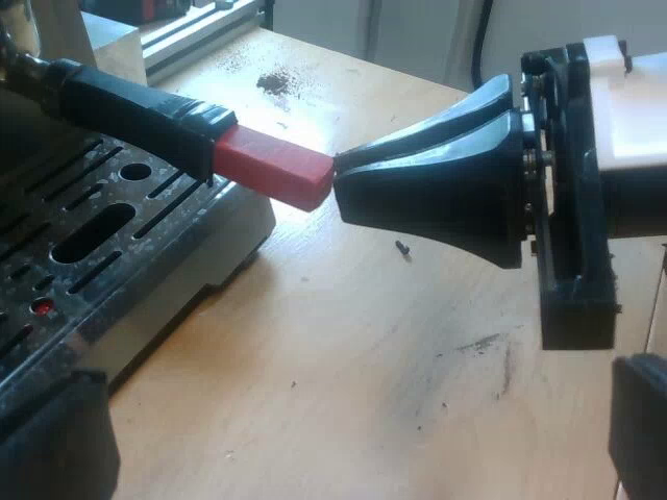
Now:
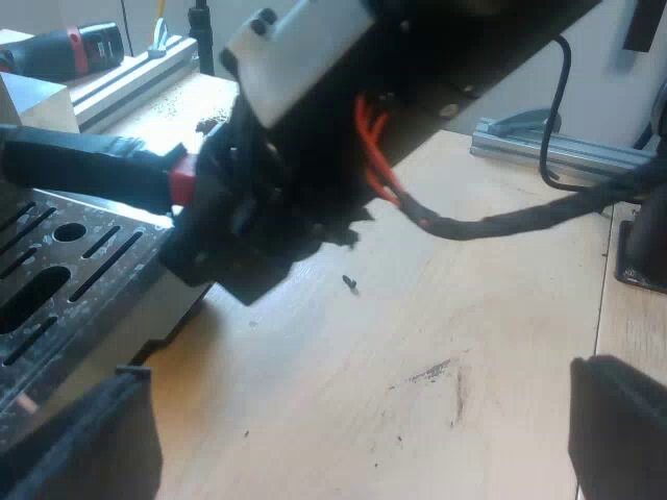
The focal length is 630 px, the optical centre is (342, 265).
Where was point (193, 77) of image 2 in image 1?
[257, 32]
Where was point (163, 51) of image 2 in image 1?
[230, 3]
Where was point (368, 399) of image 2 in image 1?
[415, 364]
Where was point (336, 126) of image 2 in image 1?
moved
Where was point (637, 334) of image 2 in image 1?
out of view
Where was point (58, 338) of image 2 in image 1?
[122, 271]
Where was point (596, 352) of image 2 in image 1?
[647, 344]
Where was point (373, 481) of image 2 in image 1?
[416, 443]
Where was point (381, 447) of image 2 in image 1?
[426, 411]
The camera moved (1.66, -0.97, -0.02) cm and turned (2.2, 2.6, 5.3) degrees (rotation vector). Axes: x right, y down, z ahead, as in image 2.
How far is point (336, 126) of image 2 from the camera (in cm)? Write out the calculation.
Same point in image 1: it moved, so can't triangulate
Depth: about 23.1 cm
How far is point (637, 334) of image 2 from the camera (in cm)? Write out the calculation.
Same point in image 1: out of view, so can't triangulate
Depth: about 42.9 cm
